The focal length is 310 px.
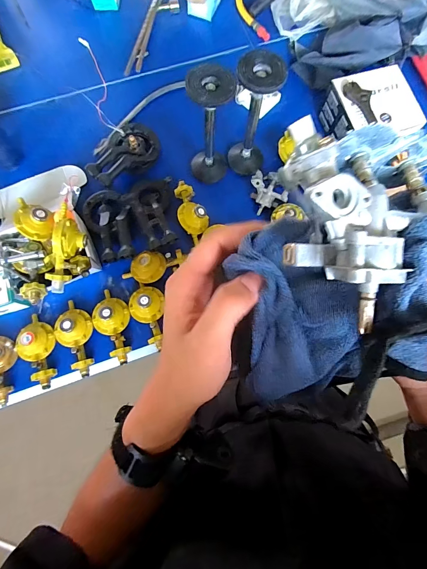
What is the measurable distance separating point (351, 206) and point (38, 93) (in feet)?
3.44

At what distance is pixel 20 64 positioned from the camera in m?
0.92

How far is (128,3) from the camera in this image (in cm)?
100.0

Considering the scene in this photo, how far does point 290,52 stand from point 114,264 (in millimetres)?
824

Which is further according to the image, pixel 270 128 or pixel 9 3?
pixel 9 3

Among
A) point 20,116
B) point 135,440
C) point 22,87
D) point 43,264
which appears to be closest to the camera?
point 135,440

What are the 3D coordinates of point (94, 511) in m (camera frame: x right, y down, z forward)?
(-0.101, 0.193, 0.262)

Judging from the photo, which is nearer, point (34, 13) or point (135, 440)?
point (135, 440)

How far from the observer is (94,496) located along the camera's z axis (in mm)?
268

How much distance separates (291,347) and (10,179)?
948 millimetres

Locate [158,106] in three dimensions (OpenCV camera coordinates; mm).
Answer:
(-157, -510, 884)

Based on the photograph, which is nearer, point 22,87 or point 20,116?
point 20,116

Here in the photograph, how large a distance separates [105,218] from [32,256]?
0.18 meters

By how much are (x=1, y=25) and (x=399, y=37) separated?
3.874 feet

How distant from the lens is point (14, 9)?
992 mm

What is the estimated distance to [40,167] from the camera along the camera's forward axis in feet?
2.92

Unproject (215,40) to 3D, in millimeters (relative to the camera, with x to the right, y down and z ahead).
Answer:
(7, -760, 961)

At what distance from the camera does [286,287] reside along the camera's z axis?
0.630 feet

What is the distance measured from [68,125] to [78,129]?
0.03m

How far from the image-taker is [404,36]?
2.701 ft

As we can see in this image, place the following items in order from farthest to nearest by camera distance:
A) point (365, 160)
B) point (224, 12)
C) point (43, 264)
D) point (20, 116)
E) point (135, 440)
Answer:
1. point (224, 12)
2. point (20, 116)
3. point (43, 264)
4. point (135, 440)
5. point (365, 160)

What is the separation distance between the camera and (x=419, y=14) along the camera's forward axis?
77.1 centimetres

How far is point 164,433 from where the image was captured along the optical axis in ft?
0.73
